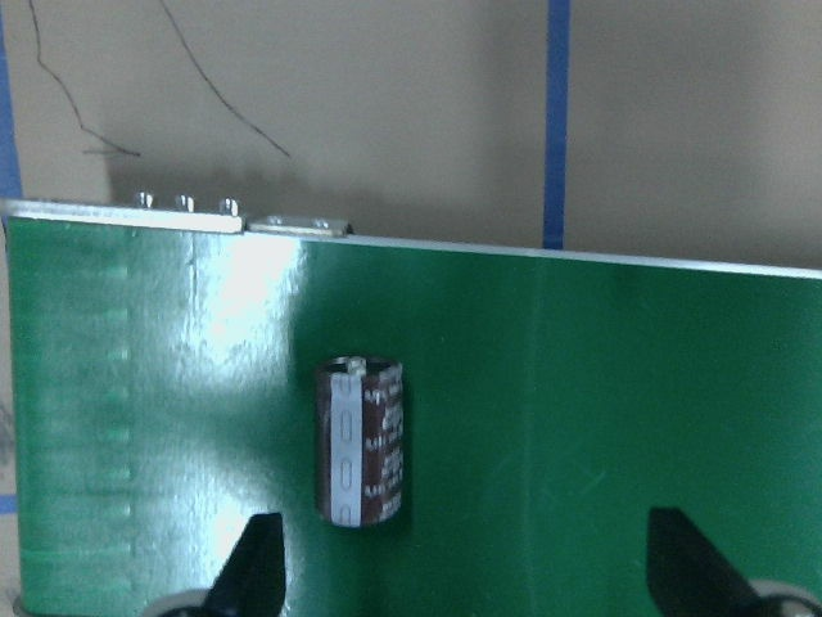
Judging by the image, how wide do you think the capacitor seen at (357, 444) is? 1.2 in
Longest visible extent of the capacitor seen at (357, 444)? 2.3 in
